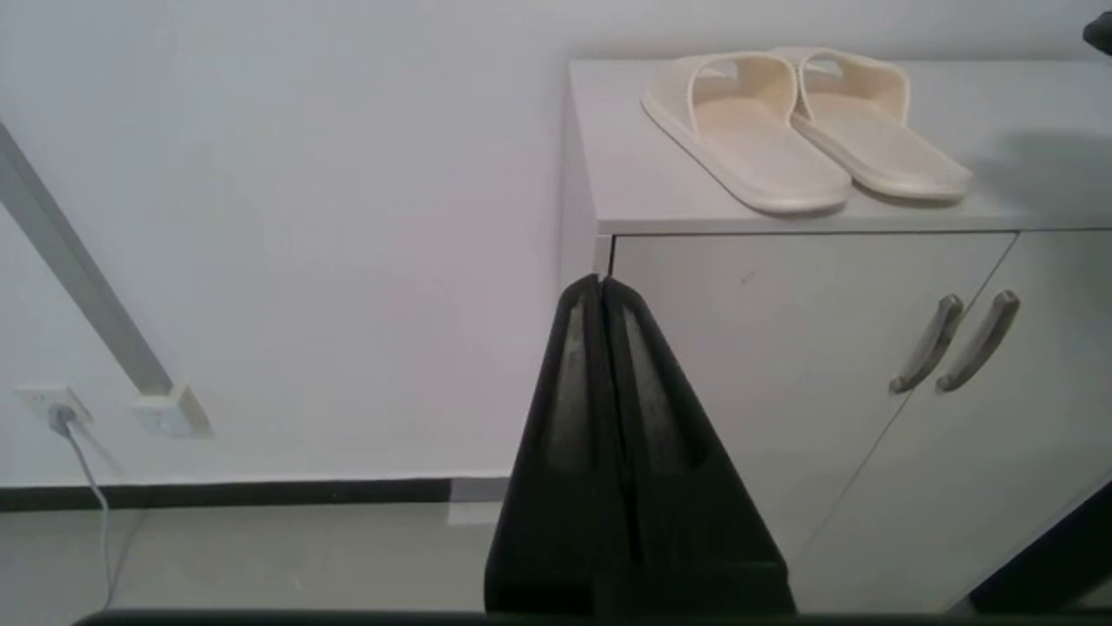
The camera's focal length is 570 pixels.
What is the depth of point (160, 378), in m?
0.640
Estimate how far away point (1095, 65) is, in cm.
46.4
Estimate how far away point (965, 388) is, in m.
0.368
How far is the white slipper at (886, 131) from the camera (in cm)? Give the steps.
Real span ≈ 12.5 cm
Endpoints: (790, 49), (962, 195)
Apparent span = √((962 − 790)² + (195 − 49)²) = 226 px
Distance = focal length × real span ÷ apparent span = 570 × 12.5 ÷ 226 = 31.5 cm
